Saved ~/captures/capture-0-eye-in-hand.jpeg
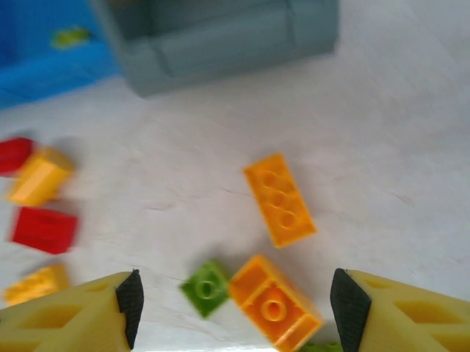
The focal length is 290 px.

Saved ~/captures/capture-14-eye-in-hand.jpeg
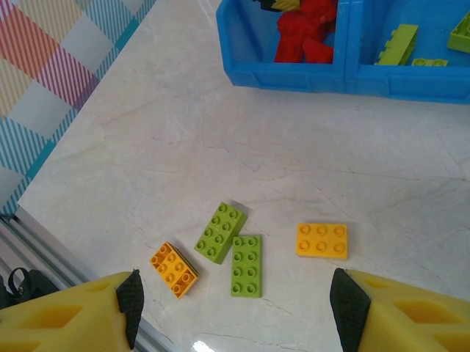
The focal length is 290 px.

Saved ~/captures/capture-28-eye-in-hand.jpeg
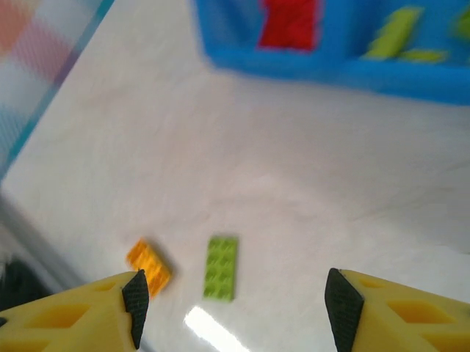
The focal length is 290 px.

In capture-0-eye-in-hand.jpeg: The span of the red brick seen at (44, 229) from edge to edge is 3.4 centimeters.
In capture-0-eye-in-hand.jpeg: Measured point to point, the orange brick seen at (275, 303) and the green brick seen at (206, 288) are 5.4 centimeters apart.
